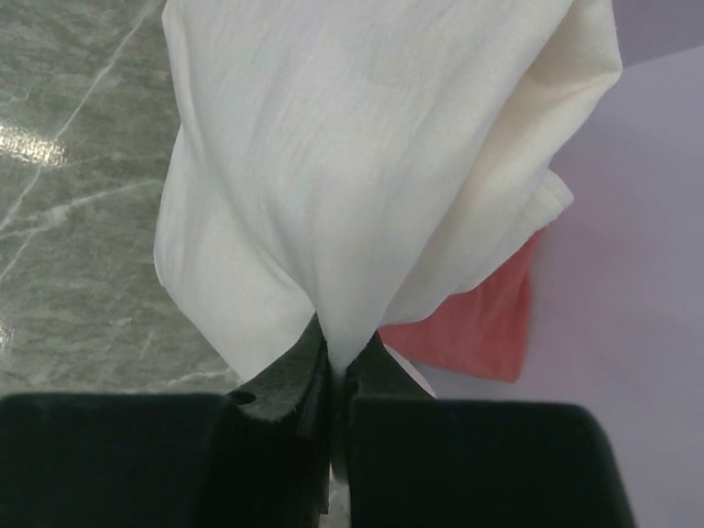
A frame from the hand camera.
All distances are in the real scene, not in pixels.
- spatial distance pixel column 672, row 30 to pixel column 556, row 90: 299 mm
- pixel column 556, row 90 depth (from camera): 127 mm
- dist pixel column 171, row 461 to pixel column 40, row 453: 10 mm
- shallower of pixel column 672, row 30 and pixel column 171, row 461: pixel column 171, row 461
